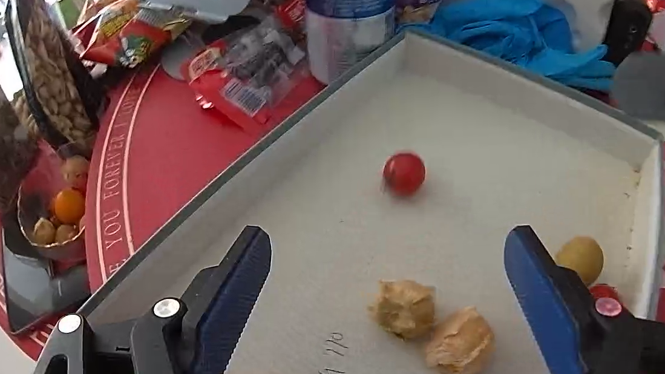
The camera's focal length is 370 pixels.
> which one closer to camera, the tan longan at (581, 259) or the blue can at (349, 0)?
The tan longan, by the look of it.
> Can I get the width of the cherry tomato at (403, 173)?
My estimate is 2.3 cm.
> In three-dimensional space, how far apart are the white tray at (653, 200) and the tan longan at (581, 259)?
~7.2 cm
